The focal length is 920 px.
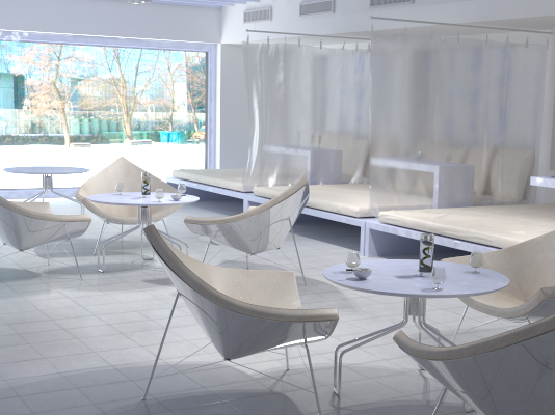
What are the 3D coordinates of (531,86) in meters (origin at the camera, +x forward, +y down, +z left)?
(8.45, -1.12, -2.35)

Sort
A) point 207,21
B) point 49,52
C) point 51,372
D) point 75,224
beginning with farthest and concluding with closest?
point 49,52, point 207,21, point 75,224, point 51,372

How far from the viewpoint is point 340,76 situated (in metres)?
10.0

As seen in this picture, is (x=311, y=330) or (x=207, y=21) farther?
(x=207, y=21)

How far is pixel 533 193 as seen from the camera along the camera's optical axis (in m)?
8.59

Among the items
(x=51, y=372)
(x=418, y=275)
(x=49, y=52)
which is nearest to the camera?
(x=418, y=275)

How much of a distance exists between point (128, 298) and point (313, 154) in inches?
170

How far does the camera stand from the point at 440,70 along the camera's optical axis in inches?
310

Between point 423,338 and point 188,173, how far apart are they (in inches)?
249

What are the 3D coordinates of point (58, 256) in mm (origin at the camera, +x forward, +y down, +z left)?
(7446, 396, 1736)

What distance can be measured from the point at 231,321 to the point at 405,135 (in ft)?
14.7

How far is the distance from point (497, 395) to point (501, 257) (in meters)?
2.14

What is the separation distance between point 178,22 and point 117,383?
8.48 m

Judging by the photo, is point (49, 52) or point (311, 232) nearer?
point (311, 232)

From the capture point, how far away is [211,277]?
169 inches

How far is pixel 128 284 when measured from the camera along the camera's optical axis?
6.39m

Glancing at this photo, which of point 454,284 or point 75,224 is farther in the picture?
point 75,224

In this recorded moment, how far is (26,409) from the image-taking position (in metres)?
3.83

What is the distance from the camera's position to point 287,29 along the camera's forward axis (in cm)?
1079

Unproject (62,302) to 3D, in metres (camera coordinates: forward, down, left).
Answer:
(5.82, 0.59, 1.33)

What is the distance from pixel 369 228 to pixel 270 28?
14.0 feet

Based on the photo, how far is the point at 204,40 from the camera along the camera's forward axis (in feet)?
40.2

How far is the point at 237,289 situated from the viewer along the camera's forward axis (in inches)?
170
